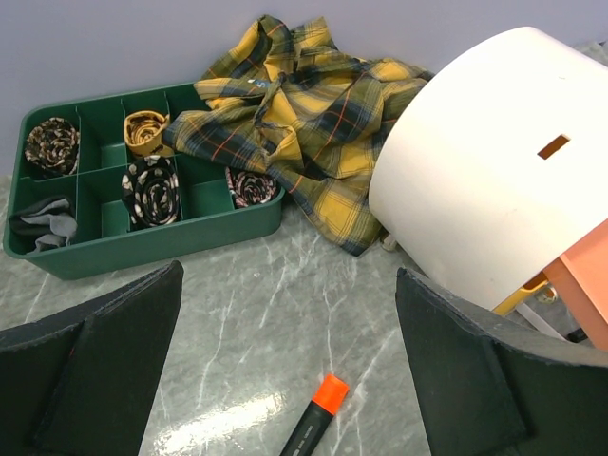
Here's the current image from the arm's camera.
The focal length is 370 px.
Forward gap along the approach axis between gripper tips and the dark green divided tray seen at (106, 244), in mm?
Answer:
156
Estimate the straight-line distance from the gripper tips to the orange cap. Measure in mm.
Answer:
278
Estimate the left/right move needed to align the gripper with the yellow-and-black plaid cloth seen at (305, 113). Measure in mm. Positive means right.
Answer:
+5
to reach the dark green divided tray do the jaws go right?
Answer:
No.
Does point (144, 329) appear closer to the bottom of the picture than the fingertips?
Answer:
Yes.
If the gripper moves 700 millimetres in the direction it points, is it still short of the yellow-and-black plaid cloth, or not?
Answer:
No.
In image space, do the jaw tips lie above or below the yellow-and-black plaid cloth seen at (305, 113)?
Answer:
Below.
